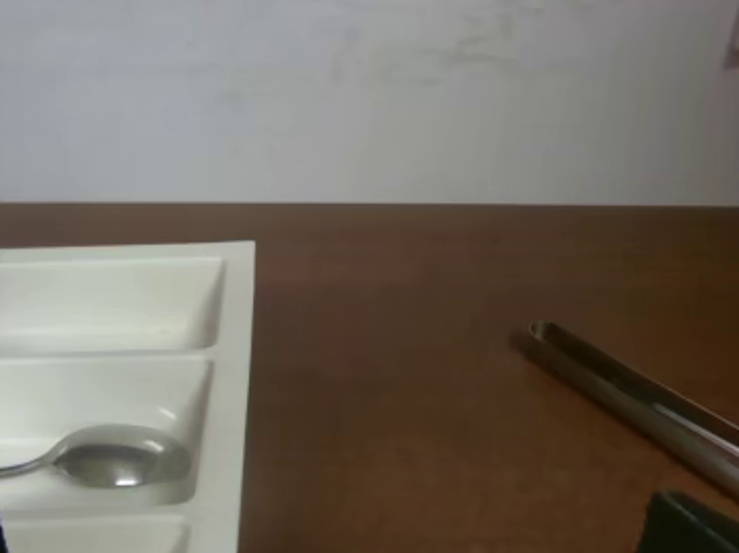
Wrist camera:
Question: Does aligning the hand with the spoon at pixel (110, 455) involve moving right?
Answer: no

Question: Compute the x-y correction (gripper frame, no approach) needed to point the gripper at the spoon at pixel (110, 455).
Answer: 10.2 cm left / 14.6 cm down.

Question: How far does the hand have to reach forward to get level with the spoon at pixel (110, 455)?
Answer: 19.1 cm forward.

